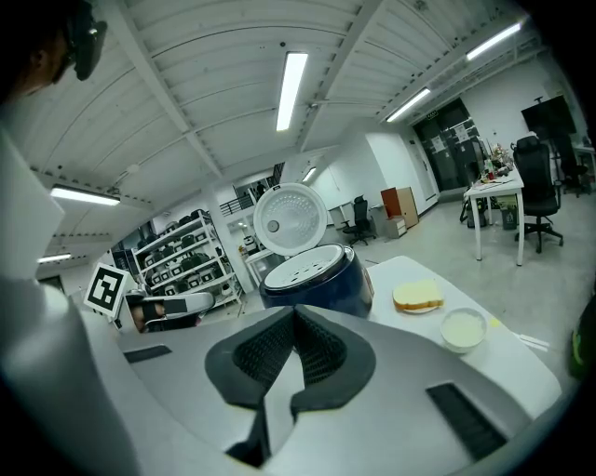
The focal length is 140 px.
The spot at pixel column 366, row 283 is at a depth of 0.30 metres.
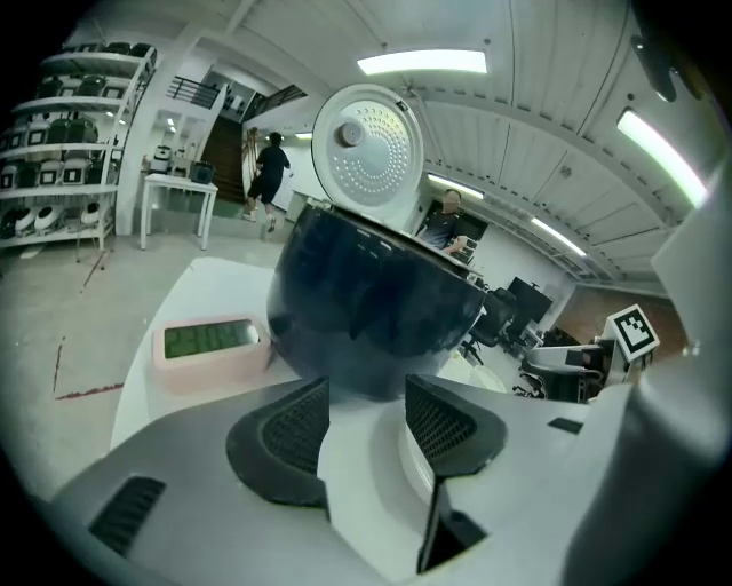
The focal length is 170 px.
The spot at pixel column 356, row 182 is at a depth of 0.29 metres.
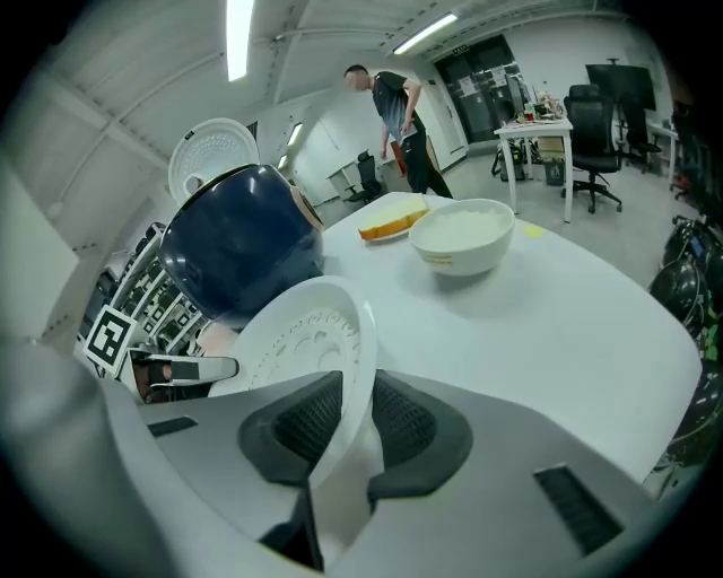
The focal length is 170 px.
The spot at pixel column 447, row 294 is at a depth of 0.15 metres.
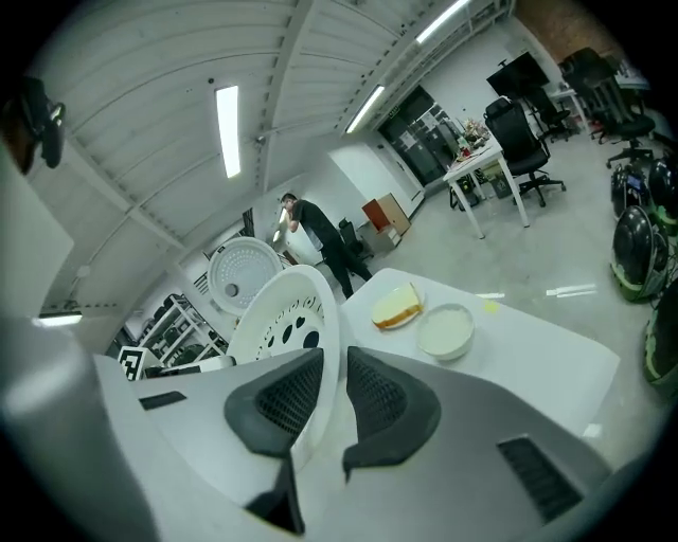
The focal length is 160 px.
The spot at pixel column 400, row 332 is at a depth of 0.33 metres.
